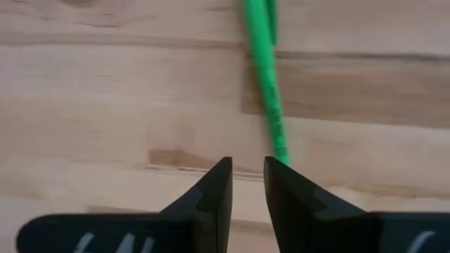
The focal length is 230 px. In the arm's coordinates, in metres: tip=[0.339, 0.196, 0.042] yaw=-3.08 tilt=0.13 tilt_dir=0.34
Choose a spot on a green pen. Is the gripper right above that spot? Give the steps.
Green pen: pixel (268, 92)
Where the gripper would land: (253, 127)
Error right in the picture ≈ 0.008 m
Error up in the picture ≈ 0.026 m
Picture right, in the arm's axes = (cos(yaw), sin(yaw)) = (cos(-3.08), sin(-3.08)) = (-0.998, -0.062)
Picture up, in the arm's axes = (-sin(yaw), cos(yaw)) = (0.062, -0.998)
Move = error right × picture right + error up × picture up = 0.008 × (-0.998, -0.062) + 0.026 × (0.062, -0.998) = (-0.006, -0.026) m
New position = tip + move = (0.339, 0.196) + (-0.006, -0.026) = (0.333, 0.170) m
Length of the move = √((-0.006)² + (-0.026)²) = 0.027 m
Lined up (within 0.02 m)? 0.027 ≥ 0.02, so no
